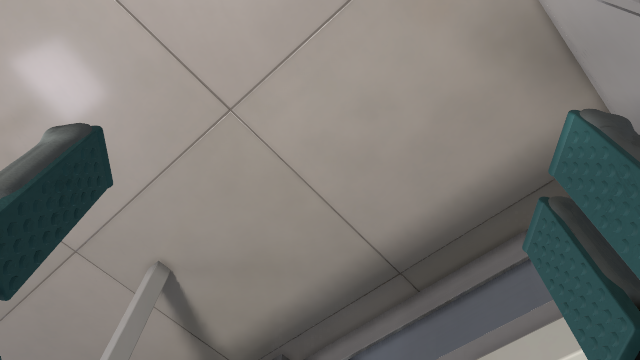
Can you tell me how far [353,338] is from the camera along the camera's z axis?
1.308 meters

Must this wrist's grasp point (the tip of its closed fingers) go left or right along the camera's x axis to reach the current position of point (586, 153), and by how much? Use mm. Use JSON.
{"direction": "right", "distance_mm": 60}

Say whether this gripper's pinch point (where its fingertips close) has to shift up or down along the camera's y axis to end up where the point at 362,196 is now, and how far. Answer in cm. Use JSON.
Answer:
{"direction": "down", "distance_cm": 4.2}

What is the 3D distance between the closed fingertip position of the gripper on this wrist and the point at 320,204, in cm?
99.6

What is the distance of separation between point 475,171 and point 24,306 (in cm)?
128.7

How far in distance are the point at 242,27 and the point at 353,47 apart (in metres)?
0.223

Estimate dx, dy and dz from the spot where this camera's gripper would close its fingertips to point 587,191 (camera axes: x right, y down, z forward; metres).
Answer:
(0.061, 0.006, -0.022)

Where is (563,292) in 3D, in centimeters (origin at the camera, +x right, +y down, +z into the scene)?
(6.1, 2.8, 11.6)

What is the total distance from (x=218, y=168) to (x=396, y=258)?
50.0 cm

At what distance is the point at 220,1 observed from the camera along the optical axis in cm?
90.0

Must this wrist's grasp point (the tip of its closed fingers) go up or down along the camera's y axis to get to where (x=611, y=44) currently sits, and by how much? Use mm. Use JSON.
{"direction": "up", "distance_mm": 190}

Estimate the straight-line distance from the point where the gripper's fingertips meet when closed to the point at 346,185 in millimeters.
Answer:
967

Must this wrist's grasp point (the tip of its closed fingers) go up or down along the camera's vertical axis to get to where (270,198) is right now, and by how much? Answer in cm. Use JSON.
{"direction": "down", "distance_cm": 4.7}

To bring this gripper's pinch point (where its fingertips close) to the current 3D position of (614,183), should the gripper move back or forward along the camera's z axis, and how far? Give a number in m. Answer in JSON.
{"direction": "back", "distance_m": 0.032}

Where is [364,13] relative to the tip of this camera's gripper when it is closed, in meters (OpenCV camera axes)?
(0.084, -0.317, 0.770)

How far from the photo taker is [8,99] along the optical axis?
1019 millimetres

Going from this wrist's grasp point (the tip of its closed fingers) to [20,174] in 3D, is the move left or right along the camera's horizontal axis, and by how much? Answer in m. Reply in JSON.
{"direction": "left", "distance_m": 0.066}

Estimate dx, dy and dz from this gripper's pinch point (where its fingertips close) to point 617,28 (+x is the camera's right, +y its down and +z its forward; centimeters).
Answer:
(38.1, -19.2, 47.2)

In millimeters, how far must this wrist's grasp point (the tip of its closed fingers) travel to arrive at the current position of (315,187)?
971

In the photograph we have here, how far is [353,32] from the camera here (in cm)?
91.9
